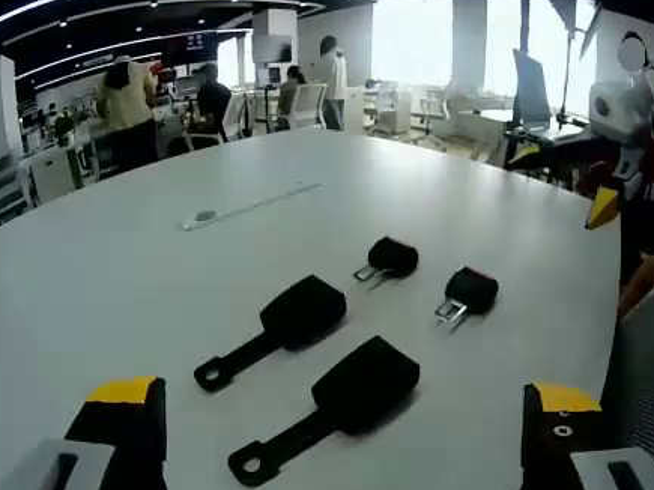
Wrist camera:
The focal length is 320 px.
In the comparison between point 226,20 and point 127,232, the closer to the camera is point 127,232.
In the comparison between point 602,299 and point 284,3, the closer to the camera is point 602,299.
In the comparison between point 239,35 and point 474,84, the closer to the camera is point 474,84.
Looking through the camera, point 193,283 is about 0.36m away.
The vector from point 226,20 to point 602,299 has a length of 7.31m.
